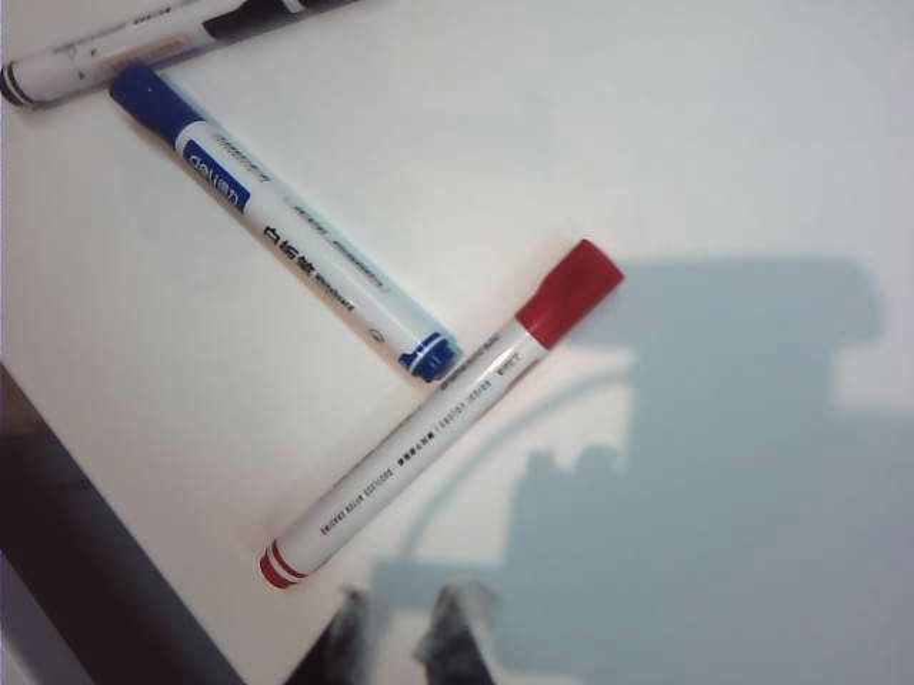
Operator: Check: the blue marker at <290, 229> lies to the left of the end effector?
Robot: Yes
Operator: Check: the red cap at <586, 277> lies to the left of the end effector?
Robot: No
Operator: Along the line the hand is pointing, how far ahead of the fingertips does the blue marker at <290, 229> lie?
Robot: 0.129m along the approach axis.
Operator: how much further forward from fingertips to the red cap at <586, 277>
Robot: 0.107m.
